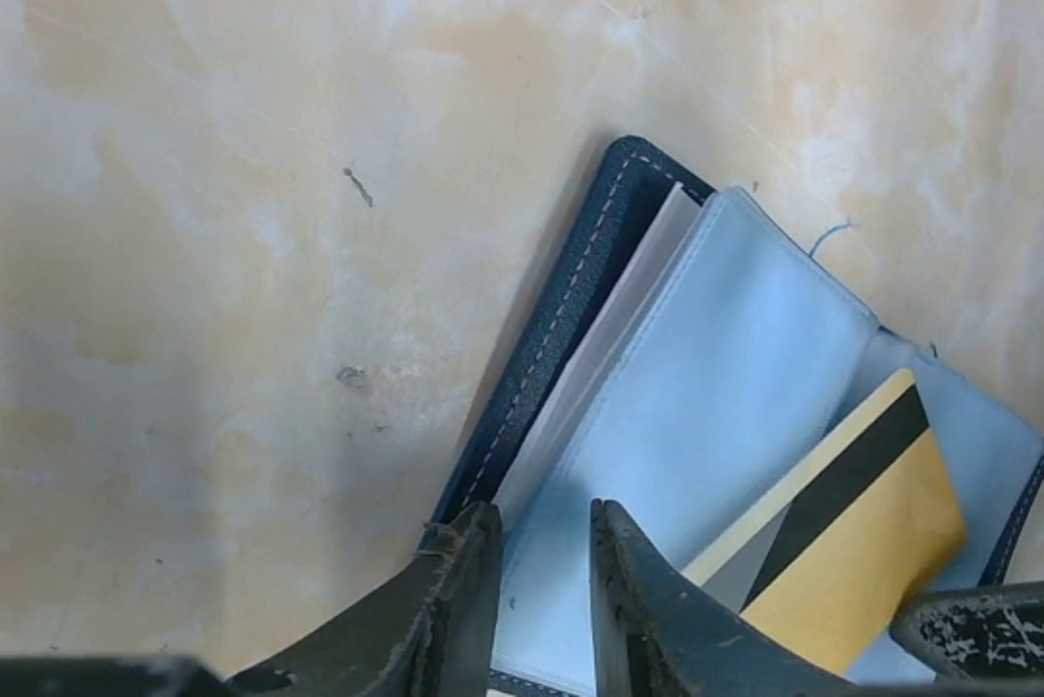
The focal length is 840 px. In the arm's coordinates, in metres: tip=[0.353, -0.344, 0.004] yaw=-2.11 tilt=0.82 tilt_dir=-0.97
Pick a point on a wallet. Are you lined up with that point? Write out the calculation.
Wallet: at (755, 350)
Going straight down, the gripper lands at: (533, 521)
Error right in the image ≈ 0.039 m
Error up in the image ≈ 0.030 m
Image right, in the arm's axes = (cos(yaw), sin(yaw)) = (cos(-2.11), sin(-2.11)) = (-0.513, -0.858)
Image up, in the arm's axes = (-sin(yaw), cos(yaw)) = (0.858, -0.513)
Move = error right * image right + error up * image up = 0.039 * (-0.513, -0.858) + 0.030 * (0.858, -0.513) = (0.006, -0.049) m
Goal = tip + move = (0.353, -0.344) + (0.006, -0.049) = (0.359, -0.393) m
Distance to move = sqrt(0.006^2 + (-0.049)^2) = 0.049 m
Lined up (within 0.02 m)? 0.049 >= 0.02, so no
